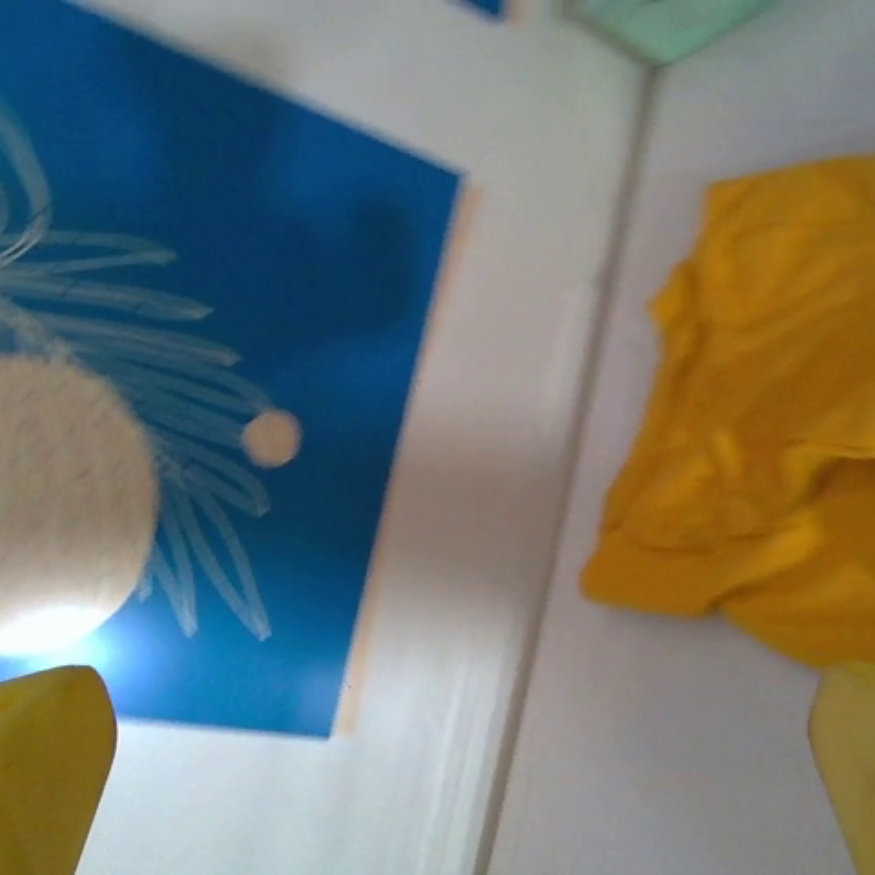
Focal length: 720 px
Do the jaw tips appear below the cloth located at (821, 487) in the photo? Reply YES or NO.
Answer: YES
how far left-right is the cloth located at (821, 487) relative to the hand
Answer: Right by 170 millimetres
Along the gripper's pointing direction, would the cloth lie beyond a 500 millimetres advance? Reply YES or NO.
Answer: NO
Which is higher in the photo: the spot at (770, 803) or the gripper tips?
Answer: The gripper tips
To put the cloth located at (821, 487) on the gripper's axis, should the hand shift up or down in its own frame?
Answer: Down
